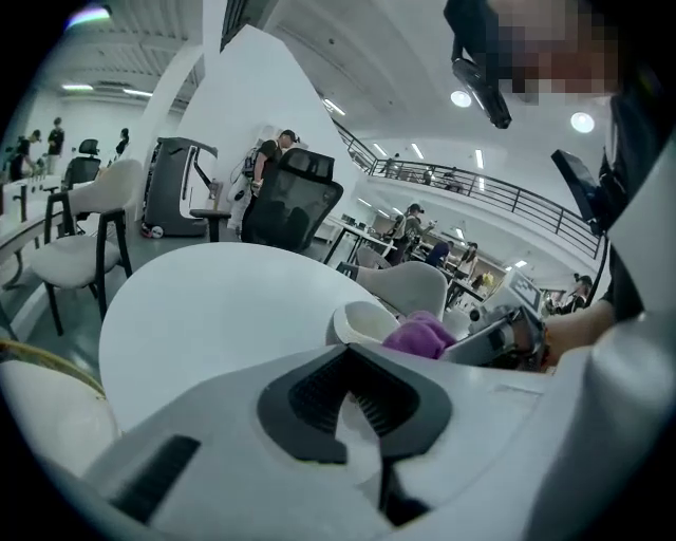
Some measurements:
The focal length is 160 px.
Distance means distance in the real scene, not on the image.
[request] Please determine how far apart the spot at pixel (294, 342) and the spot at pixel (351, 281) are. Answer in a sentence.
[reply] The straight-line distance between the spot at pixel (294, 342) and the spot at pixel (351, 281) is 0.27 m.
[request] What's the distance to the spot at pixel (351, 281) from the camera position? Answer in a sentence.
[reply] Measured from the camera, the spot at pixel (351, 281) is 0.46 m away.
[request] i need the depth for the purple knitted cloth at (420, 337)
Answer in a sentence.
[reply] The z-distance from the camera to the purple knitted cloth at (420, 337) is 0.14 m.
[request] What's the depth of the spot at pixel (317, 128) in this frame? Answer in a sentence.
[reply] The photo places the spot at pixel (317, 128) at a depth of 2.67 m.
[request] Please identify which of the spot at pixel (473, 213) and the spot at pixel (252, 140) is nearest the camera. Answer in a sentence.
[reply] Of the spot at pixel (252, 140) and the spot at pixel (473, 213), the one nearer the lens is the spot at pixel (252, 140).
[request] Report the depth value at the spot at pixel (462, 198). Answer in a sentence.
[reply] The spot at pixel (462, 198) has a depth from the camera of 3.64 m.
